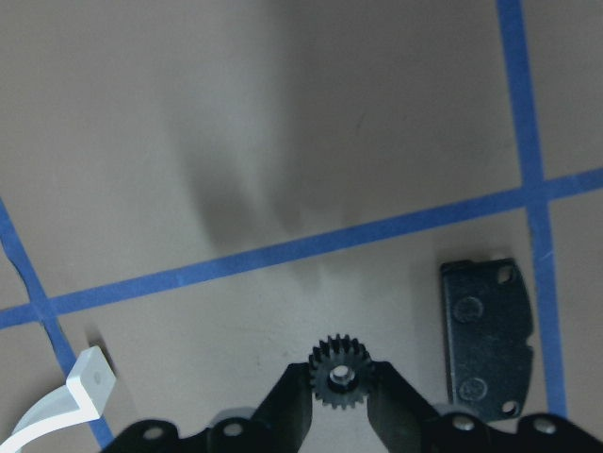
**Question:** Tell me which of the point at (x=356, y=411) and the small black toothed gear at (x=339, y=374) sits nearer to the lens.
A) the point at (x=356, y=411)
B) the small black toothed gear at (x=339, y=374)
**Answer:** A) the point at (x=356, y=411)

**Question:** For the log: distance between the small black toothed gear at (x=339, y=374) and the point at (x=356, y=411)?
A) 2.8 cm
B) 1.6 cm
**Answer:** A) 2.8 cm

**Question:** Next, the distance between the point at (x=54, y=63) and the point at (x=446, y=196).
A) 17.9 cm
B) 12.6 cm
C) 25.4 cm
**Answer:** A) 17.9 cm

**Question:** Please verify whether the lens is less than 9.8 cm from the point at (x=190, y=87).
A) Yes
B) No
**Answer:** B) No

**Question:** Looking at this photo, is the point at (x=141, y=37) farther from the camera than the point at (x=509, y=377)?
A) No
B) Yes
**Answer:** A) No

**Question:** How much distance separates the camera from the point at (x=54, y=63)?
A) 28.4 cm
B) 44.1 cm
C) 18.3 cm
**Answer:** C) 18.3 cm

